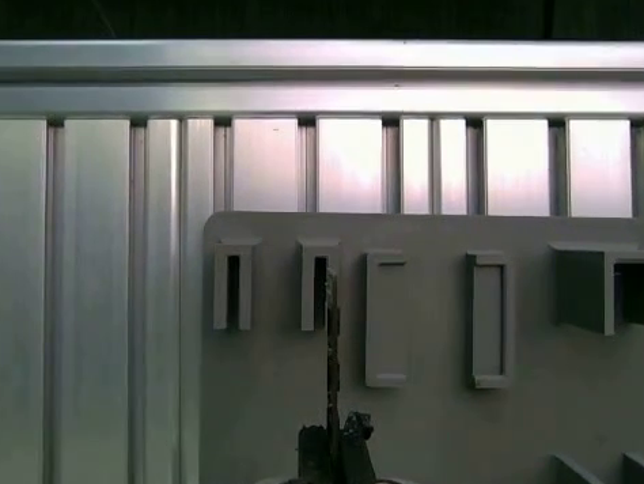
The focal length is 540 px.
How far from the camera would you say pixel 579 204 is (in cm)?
25.7

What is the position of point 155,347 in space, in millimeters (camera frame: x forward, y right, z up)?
(246, -76, -48)

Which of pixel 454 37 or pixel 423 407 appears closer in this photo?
pixel 423 407

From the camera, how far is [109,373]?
0.244 metres

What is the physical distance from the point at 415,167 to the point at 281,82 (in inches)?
2.90

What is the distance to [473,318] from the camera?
0.782ft

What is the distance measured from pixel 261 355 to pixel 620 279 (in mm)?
166

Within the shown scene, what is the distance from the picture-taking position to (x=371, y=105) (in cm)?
25.0

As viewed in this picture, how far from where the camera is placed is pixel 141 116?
0.802 ft

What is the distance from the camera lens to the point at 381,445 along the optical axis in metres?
0.246

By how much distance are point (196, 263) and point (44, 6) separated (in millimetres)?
992

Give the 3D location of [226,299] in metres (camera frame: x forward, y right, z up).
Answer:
(0.221, -0.039, -0.024)

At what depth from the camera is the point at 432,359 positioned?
246mm

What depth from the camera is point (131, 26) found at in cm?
99.4

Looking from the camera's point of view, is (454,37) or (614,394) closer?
(614,394)

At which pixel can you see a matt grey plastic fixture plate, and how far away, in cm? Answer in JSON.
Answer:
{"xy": [432, 430], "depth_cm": 24.7}

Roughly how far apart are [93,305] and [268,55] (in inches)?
5.55
